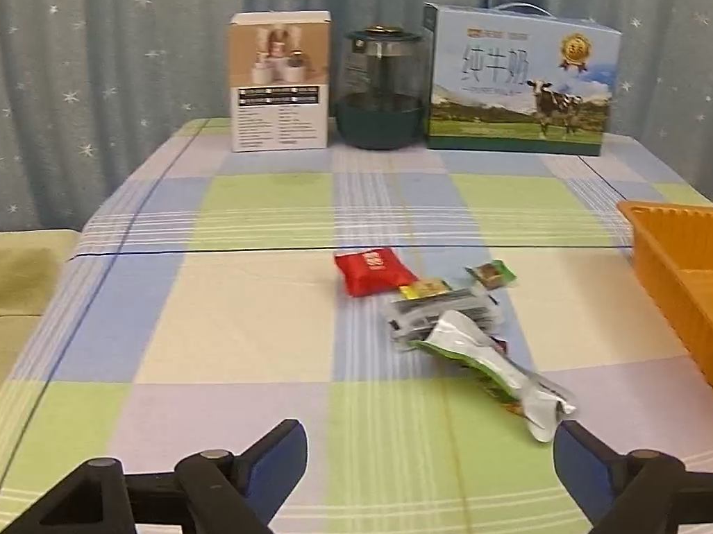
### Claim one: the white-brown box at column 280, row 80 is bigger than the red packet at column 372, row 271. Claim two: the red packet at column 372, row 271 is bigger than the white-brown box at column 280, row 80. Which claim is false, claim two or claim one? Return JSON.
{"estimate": "claim two"}

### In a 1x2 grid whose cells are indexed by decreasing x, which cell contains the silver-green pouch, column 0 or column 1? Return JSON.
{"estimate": "column 0"}

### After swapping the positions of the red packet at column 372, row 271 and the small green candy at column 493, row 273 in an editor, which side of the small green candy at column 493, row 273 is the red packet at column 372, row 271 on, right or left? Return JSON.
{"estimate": "right"}

